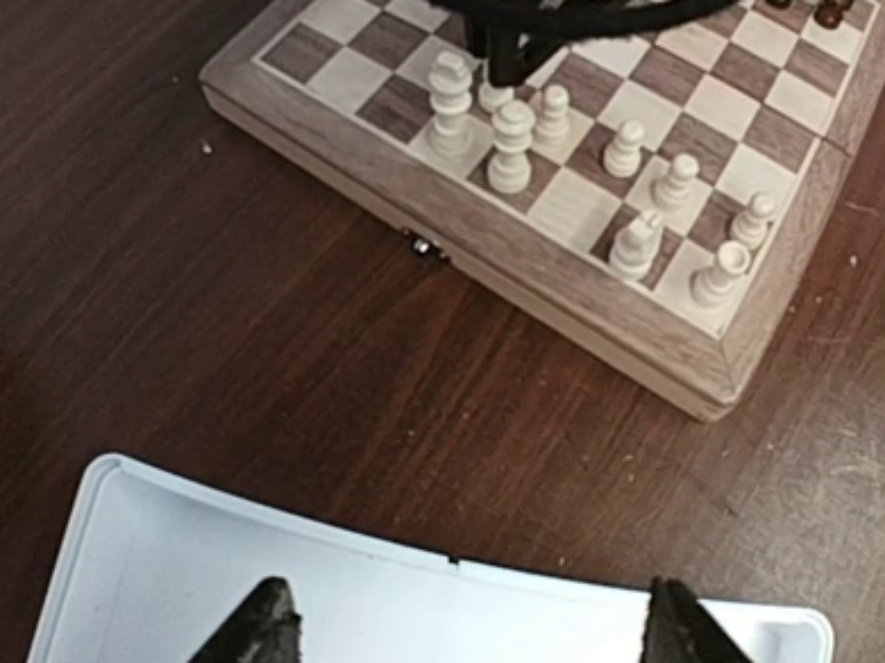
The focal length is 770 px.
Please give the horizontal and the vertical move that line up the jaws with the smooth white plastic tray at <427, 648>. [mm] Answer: left by 16, down by 159
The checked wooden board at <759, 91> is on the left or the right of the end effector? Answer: right
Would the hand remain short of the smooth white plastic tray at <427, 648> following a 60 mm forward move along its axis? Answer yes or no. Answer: yes
